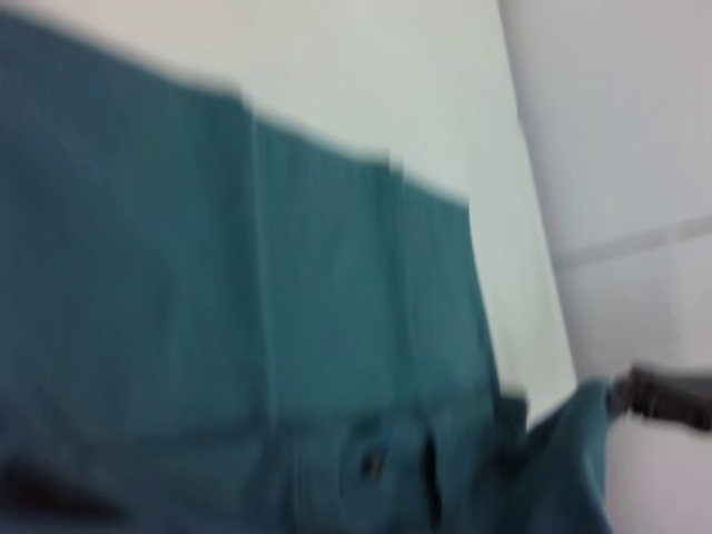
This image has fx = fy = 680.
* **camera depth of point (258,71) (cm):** 44
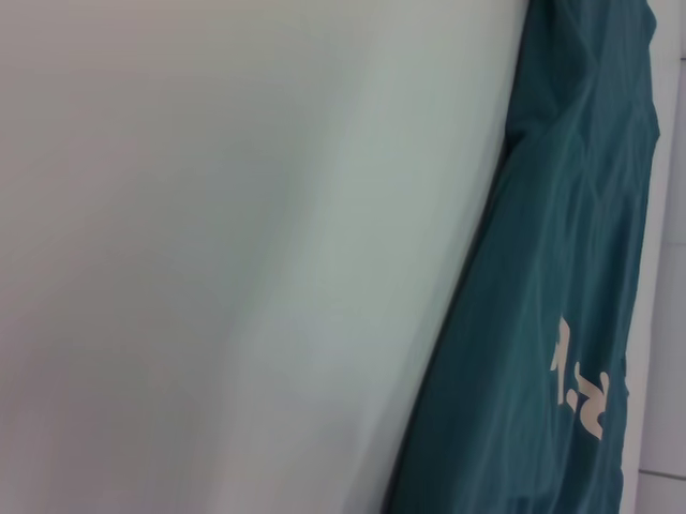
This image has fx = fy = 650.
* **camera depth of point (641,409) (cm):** 91
